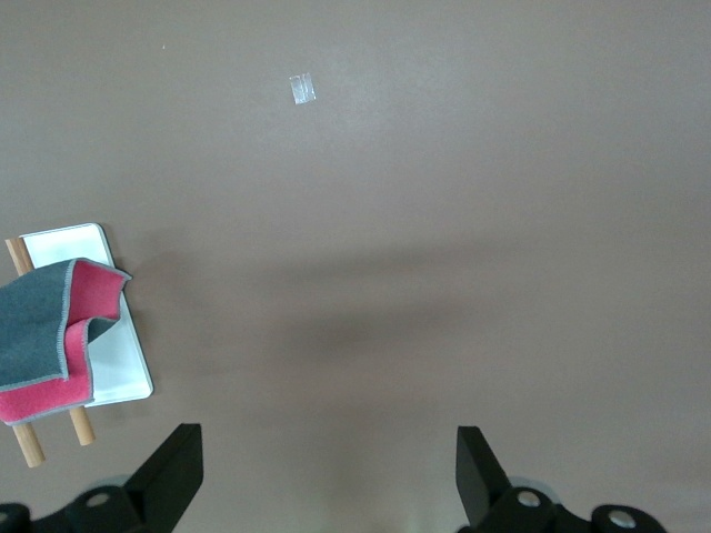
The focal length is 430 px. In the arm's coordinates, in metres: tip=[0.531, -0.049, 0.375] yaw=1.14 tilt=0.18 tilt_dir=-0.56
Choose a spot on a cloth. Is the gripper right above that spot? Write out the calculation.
Cloth: at (60, 383)
Spot straight below the gripper: (357, 240)
Error right in the picture ~ -0.320 m
Error up in the picture ~ -0.130 m
Picture right, in the arm's axes = (cos(yaw), sin(yaw)) = (cos(1.14), sin(1.14)) = (0.418, 0.909)
Picture up, in the arm's axes = (-sin(yaw), cos(yaw)) = (-0.909, 0.418)
Move = error right * picture right + error up * picture up = -0.320 * (0.418, 0.909) + (-0.130) * (-0.909, 0.418) = (-0.016, -0.345) m
New position = tip + move = (0.531, -0.049) + (-0.016, -0.345) = (0.515, -0.394) m
Distance to move = sqrt((-0.016)**2 + (-0.345)**2) = 0.345 m
Lined up (within 0.02 m)? 0.345 >= 0.02, so no
